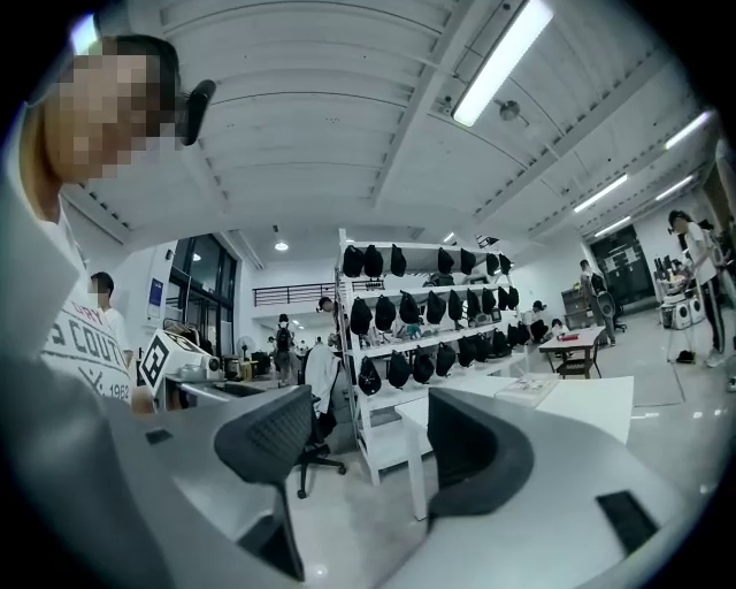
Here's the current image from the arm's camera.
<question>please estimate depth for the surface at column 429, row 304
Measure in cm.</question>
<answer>131.9 centimeters from the camera.</answer>
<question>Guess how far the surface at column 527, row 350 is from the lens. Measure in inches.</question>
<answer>Its depth is about 62.4 inches.</answer>
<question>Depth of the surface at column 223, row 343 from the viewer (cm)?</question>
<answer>The surface at column 223, row 343 sits about 451.4 centimeters away.</answer>
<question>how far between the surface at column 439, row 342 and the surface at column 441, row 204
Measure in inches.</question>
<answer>Estimated: 87.5 inches.</answer>
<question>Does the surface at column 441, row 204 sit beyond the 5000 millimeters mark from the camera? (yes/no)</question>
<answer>No</answer>
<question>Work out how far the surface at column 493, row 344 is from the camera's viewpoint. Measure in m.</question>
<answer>Roughly 1.437 meters.</answer>
